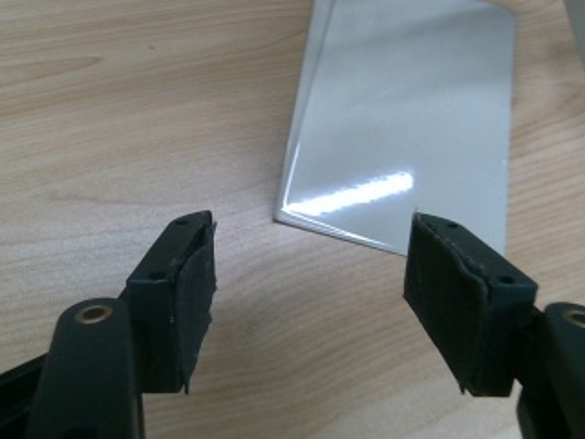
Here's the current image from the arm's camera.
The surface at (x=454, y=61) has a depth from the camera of 7.1 in.
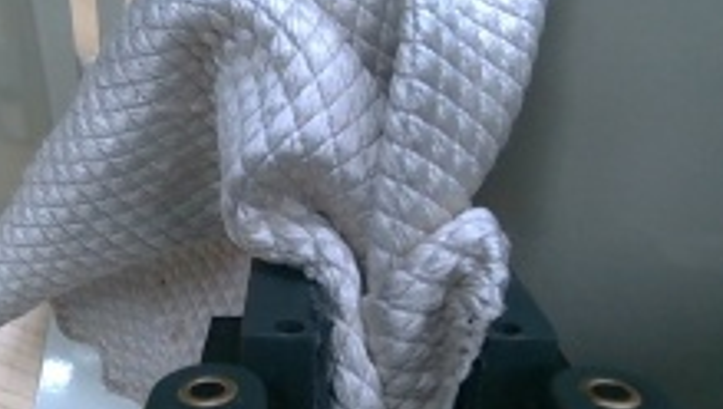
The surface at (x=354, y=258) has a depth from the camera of 3.5 in.
